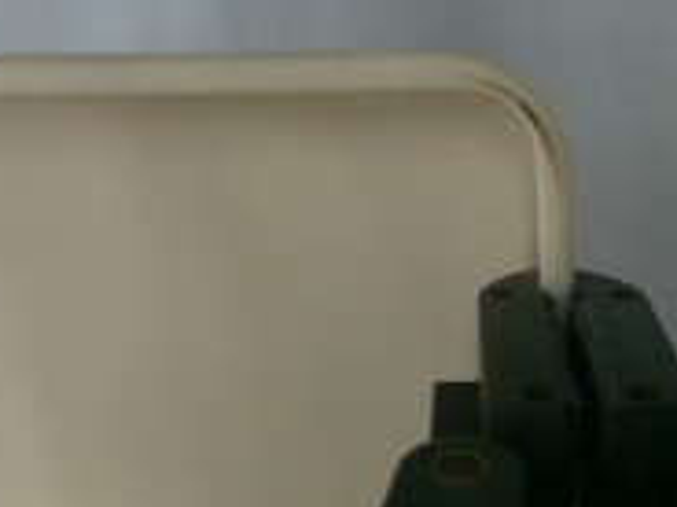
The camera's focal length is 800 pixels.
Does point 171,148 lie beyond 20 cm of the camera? no
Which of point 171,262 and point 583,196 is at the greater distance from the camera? point 583,196
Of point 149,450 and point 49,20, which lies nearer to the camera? point 149,450
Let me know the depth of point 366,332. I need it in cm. 12.0
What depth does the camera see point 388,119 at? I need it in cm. 10.9
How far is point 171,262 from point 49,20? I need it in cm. 14.9
